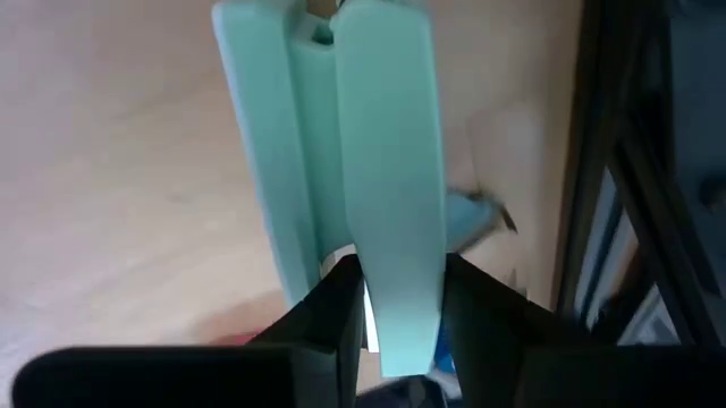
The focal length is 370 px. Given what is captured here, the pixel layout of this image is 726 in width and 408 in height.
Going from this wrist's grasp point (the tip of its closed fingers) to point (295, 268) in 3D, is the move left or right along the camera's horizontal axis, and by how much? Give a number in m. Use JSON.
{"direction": "left", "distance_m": 0.029}

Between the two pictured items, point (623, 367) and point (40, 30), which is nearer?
point (623, 367)

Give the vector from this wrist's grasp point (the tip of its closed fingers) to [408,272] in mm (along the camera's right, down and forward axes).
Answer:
(0, -2, -19)

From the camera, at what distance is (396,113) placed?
0.071 m

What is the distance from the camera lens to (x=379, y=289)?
0.093m

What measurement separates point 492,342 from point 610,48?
0.095m

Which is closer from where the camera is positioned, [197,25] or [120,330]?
[197,25]

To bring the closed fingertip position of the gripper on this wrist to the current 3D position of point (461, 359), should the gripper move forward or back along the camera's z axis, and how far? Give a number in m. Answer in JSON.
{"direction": "back", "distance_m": 0.026}

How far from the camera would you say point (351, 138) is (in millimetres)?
74

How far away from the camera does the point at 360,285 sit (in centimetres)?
8.5

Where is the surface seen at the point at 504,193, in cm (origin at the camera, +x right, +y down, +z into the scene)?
(6.0, -0.6, 15.8)

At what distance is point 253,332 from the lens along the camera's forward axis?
0.197 meters

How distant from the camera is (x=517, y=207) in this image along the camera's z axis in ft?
0.556

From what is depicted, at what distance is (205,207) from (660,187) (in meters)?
0.149

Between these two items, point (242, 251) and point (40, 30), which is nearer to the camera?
point (40, 30)

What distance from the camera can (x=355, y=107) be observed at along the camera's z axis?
0.070 m

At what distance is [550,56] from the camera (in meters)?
0.112

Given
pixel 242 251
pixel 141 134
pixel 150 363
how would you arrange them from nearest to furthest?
1. pixel 150 363
2. pixel 141 134
3. pixel 242 251

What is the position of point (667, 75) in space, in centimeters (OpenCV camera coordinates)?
(8.3, -3.7, 10.0)

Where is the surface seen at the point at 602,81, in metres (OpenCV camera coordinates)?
(0.075, -0.040, 0.115)

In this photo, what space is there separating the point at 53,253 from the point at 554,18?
0.570ft

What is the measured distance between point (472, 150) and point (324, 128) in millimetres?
72

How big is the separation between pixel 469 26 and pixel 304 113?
0.054 m

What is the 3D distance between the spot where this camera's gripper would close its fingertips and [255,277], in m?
0.081

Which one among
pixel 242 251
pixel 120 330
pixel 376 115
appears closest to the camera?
pixel 376 115

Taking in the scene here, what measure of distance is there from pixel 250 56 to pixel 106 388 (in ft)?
0.192

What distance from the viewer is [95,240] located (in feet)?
0.401
